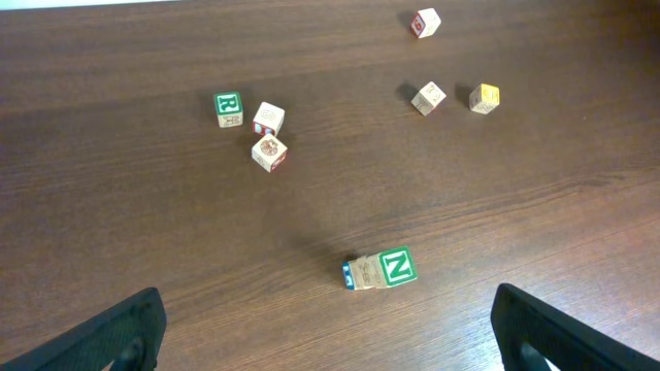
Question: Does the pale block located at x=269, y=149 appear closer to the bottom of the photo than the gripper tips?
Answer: no

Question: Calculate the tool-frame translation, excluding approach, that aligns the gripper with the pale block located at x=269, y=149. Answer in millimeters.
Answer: 72 left; 63 down

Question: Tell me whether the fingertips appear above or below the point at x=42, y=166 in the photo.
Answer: below

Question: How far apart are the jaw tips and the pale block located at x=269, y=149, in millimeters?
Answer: 317

